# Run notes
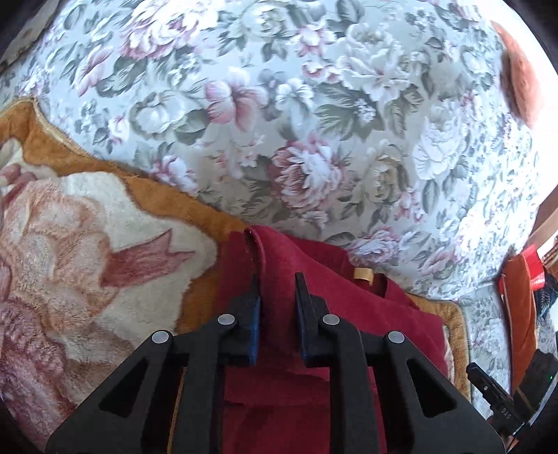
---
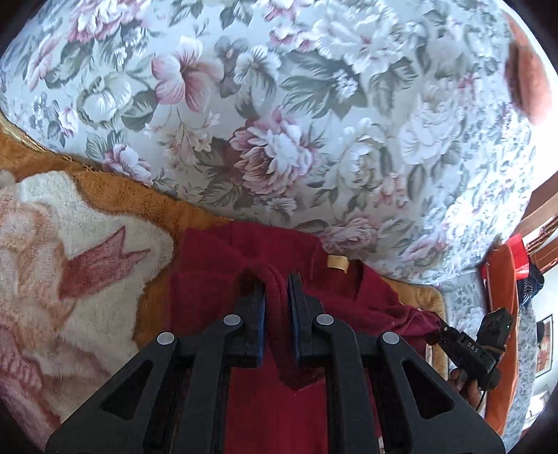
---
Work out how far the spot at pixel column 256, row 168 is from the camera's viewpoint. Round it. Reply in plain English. Looks like 19cm.
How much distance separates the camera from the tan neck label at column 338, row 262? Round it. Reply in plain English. Looks like 28cm.
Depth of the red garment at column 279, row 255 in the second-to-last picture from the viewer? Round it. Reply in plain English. The red garment at column 279, row 255 in the second-to-last picture sits about 11cm away.
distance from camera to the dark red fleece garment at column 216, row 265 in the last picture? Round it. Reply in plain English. The depth is 15cm.
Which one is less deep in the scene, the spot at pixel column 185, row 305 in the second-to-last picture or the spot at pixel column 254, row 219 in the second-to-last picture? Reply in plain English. The spot at pixel column 185, row 305 in the second-to-last picture, by the look of it.
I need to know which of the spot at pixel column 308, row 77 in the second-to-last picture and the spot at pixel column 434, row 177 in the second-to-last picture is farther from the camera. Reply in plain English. The spot at pixel column 434, row 177 in the second-to-last picture is the farther one.
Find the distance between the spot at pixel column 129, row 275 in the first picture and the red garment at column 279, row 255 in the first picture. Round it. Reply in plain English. They're about 13cm apart.
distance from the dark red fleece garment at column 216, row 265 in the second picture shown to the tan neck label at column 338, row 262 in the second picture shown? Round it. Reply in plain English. Around 18cm.
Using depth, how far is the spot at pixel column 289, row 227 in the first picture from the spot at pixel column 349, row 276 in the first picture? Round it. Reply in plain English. Around 11cm.
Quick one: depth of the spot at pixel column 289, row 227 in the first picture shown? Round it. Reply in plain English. I'd estimate 26cm.
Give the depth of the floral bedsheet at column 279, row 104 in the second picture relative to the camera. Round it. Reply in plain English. 16cm.
